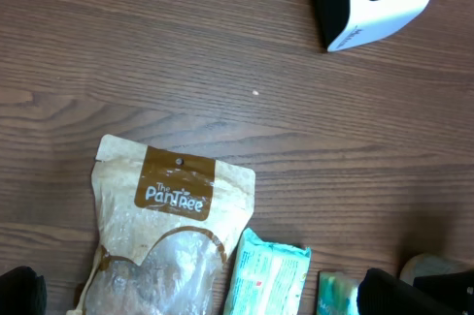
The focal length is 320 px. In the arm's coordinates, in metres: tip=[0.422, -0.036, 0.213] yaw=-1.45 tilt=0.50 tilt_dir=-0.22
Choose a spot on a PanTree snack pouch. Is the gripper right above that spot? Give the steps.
PanTree snack pouch: at (176, 198)
Spot straight below the gripper: (151, 215)
Gap right in the image ≈ 0.023 m
Gap up in the image ≈ 0.015 m
Image right, in the arm's axes = (cos(yaw), sin(yaw)) = (cos(-1.45), sin(-1.45)) = (0.121, -0.993)
Image up, in the arm's axes = (-sin(yaw), cos(yaw)) = (0.993, 0.121)
Move = gap right × image right + gap up × image up = 0.023 × (0.121, -0.993) + 0.015 × (0.993, 0.121) = (0.018, -0.021) m
New position = tip + move = (0.422, -0.036) + (0.018, -0.021) = (0.440, -0.057) m
Length of the move = √(0.018² + (-0.021)²) = 0.028 m
Lined up (within 0.02 m)? 0.028 ≥ 0.02, so no
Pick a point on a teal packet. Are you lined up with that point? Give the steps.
Teal packet: at (271, 269)
Spot straight below the gripper: (151, 215)
Gap right in the image ≈ 0.116 m
Gap up in the image ≈ -0.054 m
Image right, in the arm's axes = (cos(yaw), sin(yaw)) = (cos(-1.45), sin(-1.45)) = (0.121, -0.993)
Image up, in the arm's axes = (-sin(yaw), cos(yaw)) = (0.993, 0.121)
Move = gap right × image right + gap up × image up = 0.116 × (0.121, -0.993) + (-0.054) × (0.993, 0.121) = (-0.040, -0.122) m
New position = tip + move = (0.422, -0.036) + (-0.040, -0.122) = (0.382, -0.158) m
Length of the move = √((-0.040)² + (-0.122)²) = 0.128 m
Lined up (within 0.02 m)? 0.128 ≥ 0.02, so no
